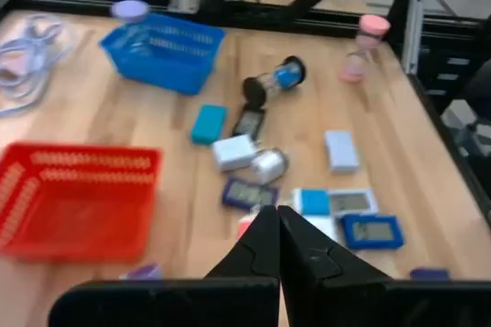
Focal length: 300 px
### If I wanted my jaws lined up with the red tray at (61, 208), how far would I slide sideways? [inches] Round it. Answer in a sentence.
The horizontal offset in the image from the tool tip to the red tray at (61, 208) is 9 inches to the left.

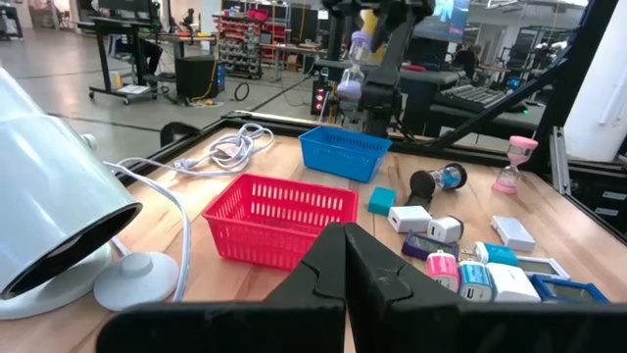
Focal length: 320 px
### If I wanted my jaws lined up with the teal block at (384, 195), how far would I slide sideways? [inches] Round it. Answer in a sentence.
The horizontal offset in the image from the tool tip to the teal block at (384, 195) is 4 inches to the right.

